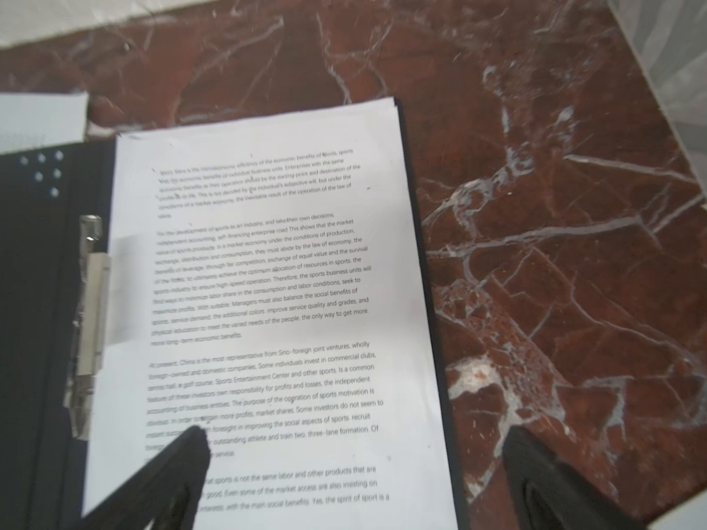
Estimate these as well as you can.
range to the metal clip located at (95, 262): 18.8cm
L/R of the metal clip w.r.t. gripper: left
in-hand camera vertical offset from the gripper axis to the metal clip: up 0.7cm
